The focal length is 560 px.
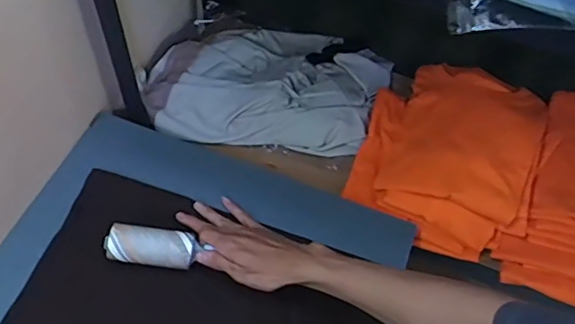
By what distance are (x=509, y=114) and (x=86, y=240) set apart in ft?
2.125

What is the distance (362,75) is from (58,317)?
0.611 metres

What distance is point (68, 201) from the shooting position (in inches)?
31.94

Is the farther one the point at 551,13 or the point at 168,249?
the point at 168,249

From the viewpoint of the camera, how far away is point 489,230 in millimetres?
801

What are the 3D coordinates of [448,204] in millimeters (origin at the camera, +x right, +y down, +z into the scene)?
(228, 60, 801)

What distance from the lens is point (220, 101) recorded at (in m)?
0.903

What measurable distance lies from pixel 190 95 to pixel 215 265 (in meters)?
0.331

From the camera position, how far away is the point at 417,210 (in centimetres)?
81.5

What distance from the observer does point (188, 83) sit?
92.6 cm

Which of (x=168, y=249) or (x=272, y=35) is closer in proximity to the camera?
(x=168, y=249)

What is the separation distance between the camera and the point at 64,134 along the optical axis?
0.826 m

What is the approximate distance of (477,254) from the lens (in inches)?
31.76

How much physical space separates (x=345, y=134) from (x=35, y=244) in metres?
0.485

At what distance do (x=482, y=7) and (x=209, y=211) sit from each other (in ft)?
1.544

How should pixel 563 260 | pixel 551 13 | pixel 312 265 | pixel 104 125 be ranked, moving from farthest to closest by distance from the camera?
1. pixel 104 125
2. pixel 563 260
3. pixel 312 265
4. pixel 551 13

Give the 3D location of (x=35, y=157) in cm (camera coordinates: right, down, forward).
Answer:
(-35.7, -0.6, 79.8)

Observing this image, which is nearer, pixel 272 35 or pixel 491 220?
pixel 491 220

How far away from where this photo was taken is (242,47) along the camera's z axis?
1.025 m

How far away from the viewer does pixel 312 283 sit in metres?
0.656

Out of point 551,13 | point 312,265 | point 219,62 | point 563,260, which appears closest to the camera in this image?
point 551,13

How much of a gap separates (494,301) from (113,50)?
21.82 inches

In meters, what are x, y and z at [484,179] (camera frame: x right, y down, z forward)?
(0.279, 0.025, 0.797)
